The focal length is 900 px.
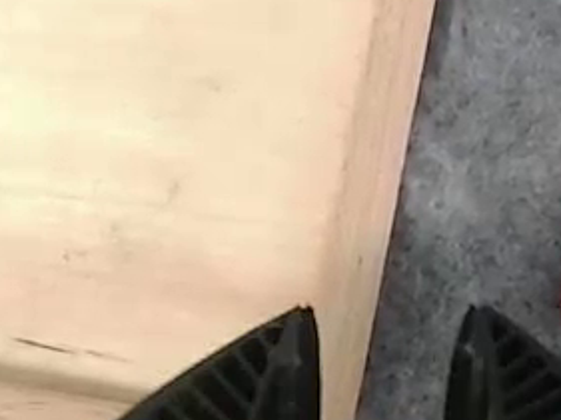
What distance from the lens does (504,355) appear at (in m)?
0.12

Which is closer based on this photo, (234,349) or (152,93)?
(234,349)

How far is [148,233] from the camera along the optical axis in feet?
0.54

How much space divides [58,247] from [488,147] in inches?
3.17

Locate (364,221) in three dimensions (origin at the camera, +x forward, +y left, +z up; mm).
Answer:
(163, -15, -2)

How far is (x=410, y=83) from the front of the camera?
0.17 m

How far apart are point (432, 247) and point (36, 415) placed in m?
0.07

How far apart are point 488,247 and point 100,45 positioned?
80mm

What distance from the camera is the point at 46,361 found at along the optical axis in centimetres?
16.1

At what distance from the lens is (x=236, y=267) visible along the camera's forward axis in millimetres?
165

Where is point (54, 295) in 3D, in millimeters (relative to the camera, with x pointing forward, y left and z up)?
(163, 39, -15)

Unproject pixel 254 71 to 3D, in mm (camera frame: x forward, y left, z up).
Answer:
(169, 5, 26)

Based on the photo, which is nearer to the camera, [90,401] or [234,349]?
[234,349]

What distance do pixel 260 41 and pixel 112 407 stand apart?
70mm

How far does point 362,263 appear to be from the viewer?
6.40 inches

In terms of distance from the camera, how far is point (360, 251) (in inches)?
6.41

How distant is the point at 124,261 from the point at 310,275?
1.30 inches

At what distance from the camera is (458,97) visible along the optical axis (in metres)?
0.17

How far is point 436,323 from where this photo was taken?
6.50 inches
